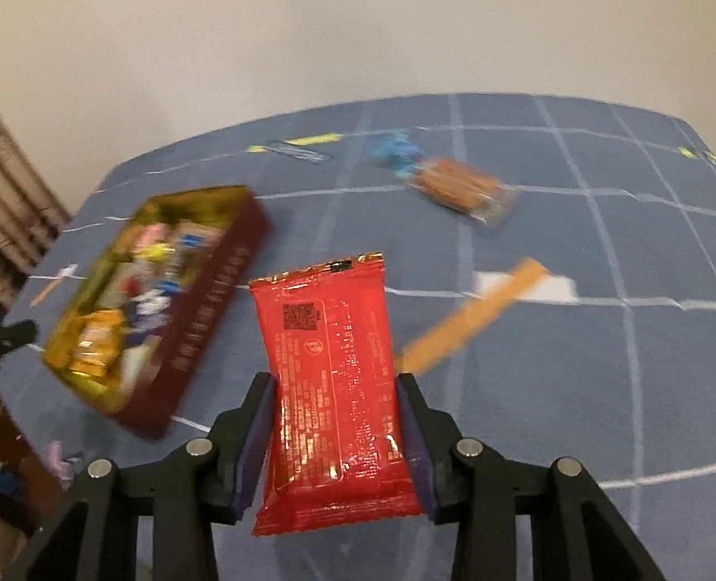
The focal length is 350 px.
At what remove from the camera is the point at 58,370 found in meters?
0.245

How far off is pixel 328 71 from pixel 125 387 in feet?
1.622

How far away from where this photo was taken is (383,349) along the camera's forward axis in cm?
12.5

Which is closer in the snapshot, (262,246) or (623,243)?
(623,243)

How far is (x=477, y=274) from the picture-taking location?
24.0 cm

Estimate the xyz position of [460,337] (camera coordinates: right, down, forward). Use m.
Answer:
(0.066, 0.030, 0.214)

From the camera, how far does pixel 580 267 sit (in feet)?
0.727

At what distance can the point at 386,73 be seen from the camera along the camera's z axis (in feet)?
1.427

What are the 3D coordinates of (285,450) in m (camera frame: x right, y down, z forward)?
(-0.023, 0.053, 0.104)

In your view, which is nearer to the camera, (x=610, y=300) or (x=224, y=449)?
(x=224, y=449)

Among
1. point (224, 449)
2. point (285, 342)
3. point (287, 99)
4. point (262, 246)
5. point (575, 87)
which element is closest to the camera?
point (224, 449)

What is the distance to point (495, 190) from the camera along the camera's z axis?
0.865ft

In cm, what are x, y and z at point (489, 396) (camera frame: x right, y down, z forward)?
(7.8, 6.2, 18.6)

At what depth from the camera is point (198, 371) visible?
24.2 cm

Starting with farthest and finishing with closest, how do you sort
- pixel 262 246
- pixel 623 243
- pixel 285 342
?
pixel 262 246, pixel 623 243, pixel 285 342

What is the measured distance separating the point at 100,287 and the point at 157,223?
11.0cm

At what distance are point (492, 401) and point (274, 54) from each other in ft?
1.768

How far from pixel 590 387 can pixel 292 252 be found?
0.837 ft

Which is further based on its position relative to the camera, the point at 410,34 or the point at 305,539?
the point at 410,34

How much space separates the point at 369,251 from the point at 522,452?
0.187 metres

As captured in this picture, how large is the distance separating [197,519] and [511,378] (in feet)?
0.608

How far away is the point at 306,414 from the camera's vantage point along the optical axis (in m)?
0.111

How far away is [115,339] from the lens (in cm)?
26.0
